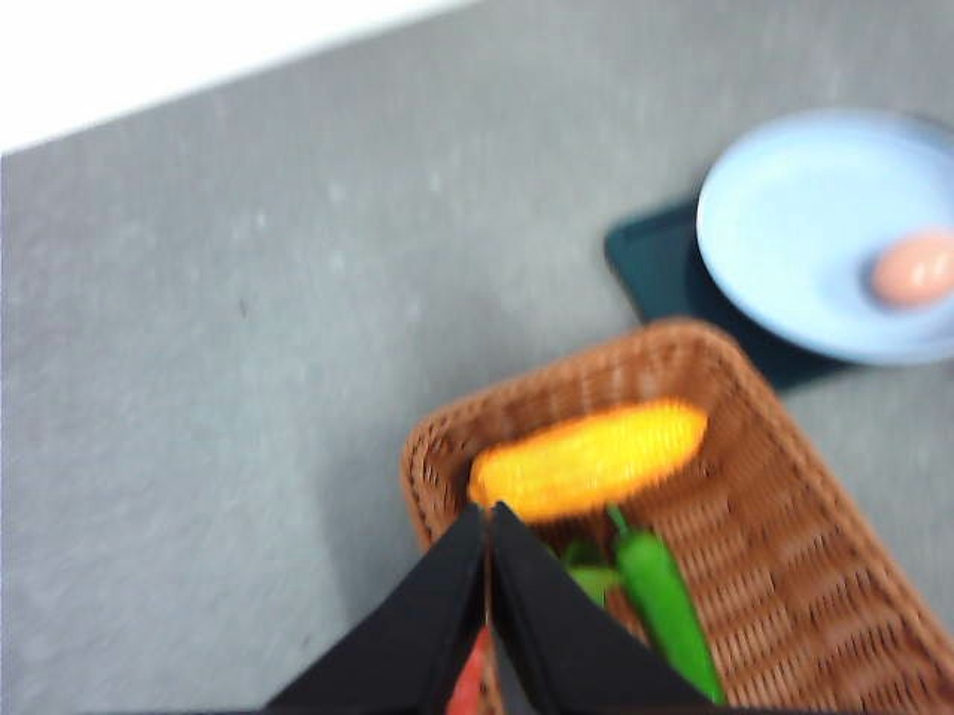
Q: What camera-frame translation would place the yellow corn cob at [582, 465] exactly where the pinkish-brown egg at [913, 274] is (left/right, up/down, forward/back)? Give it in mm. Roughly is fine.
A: right 216 millimeters, up 109 millimeters, forward 71 millimeters
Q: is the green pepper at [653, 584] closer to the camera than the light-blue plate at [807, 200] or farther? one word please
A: closer
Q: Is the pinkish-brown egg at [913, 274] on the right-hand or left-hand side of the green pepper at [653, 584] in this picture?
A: right
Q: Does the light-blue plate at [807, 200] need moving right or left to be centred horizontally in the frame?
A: left
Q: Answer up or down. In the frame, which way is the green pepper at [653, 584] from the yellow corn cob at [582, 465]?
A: down
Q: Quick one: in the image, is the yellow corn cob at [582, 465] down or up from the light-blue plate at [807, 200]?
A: down
